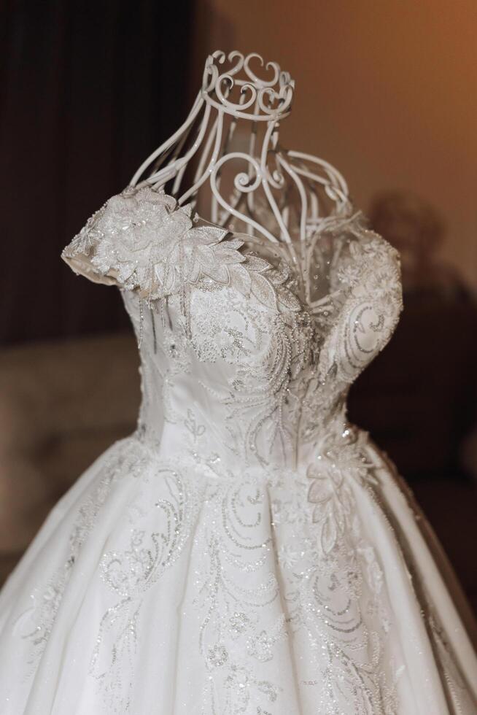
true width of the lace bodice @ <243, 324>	0.4 m.
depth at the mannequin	1.5 m.
